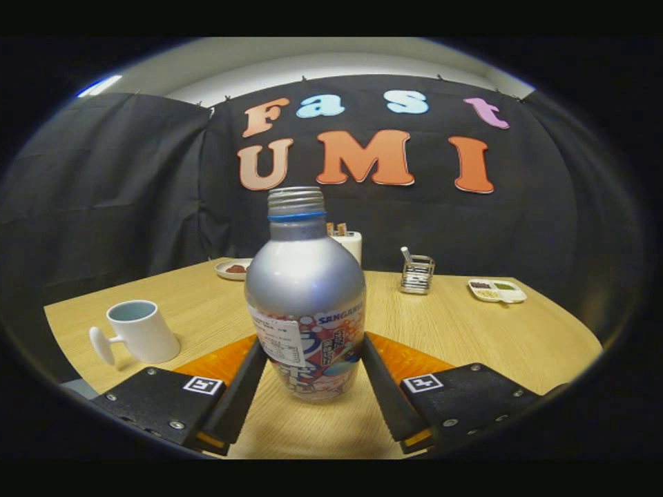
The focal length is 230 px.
- camera range to the orange textured coaster at x=411, y=358: 11 centimetres.
- the light wooden table at x=480, y=332 depth (from camera): 32 centimetres.
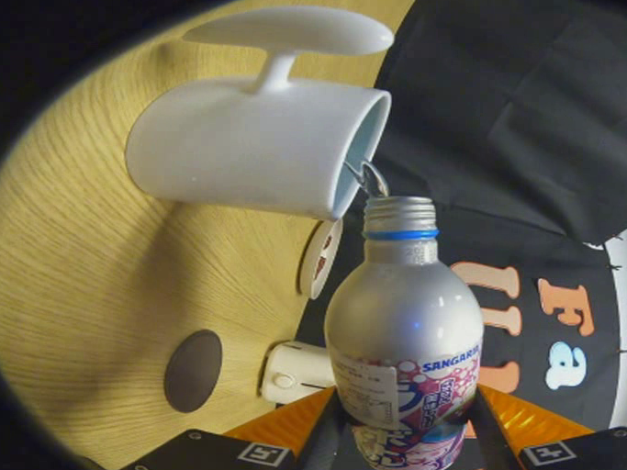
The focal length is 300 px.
- camera range to pixel x=427, y=248: 10 centimetres.
- pixel x=369, y=298 depth (from camera): 10 centimetres.
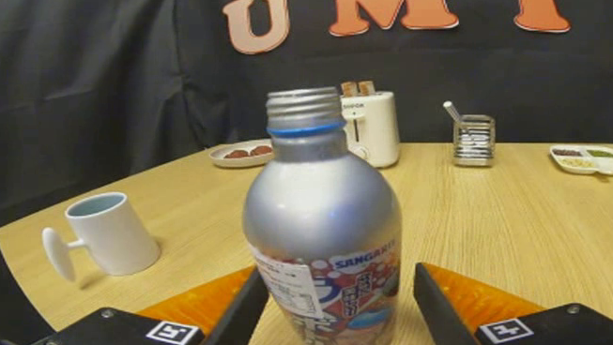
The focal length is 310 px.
- camera range to the table at x=568, y=236: 23 centimetres.
- pixel x=539, y=344 depth (from camera): 5 centimetres.
